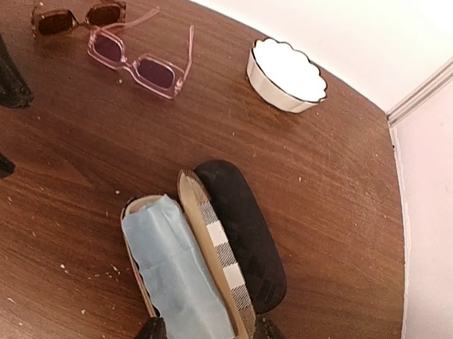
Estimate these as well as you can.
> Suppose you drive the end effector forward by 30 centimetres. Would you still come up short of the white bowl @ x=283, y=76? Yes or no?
yes
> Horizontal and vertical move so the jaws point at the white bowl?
Roughly 12.9 centimetres right and 8.5 centimetres up.
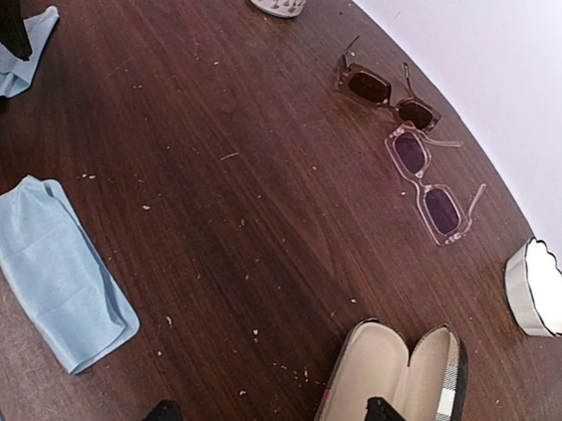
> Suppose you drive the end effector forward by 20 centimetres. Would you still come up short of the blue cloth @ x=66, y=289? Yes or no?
no
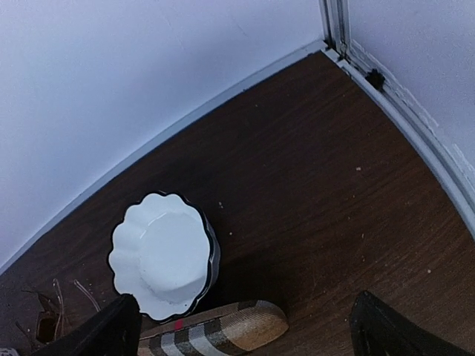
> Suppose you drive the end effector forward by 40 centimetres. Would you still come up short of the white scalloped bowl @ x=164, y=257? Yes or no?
no
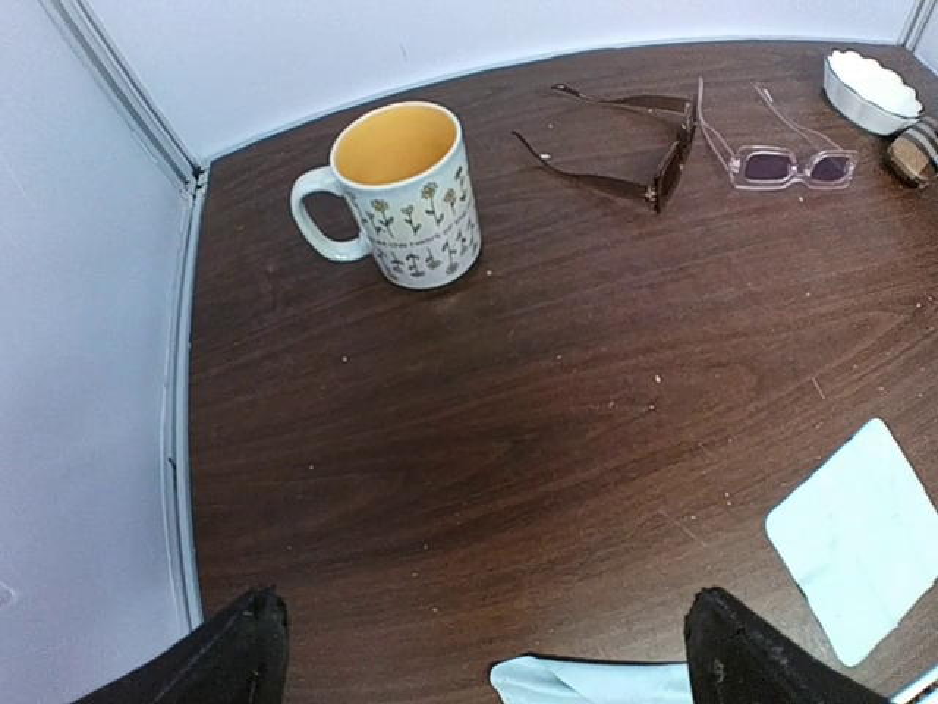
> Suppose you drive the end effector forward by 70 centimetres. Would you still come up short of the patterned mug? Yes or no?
no
